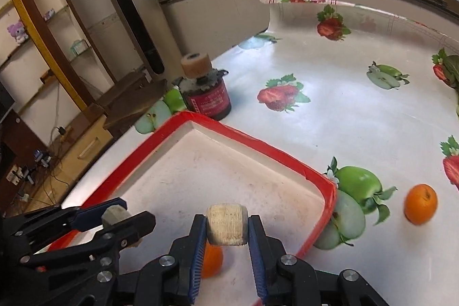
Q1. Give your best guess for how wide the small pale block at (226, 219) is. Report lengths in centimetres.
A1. ~2.3 cm

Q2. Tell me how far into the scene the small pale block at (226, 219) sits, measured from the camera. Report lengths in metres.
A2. ~0.114 m

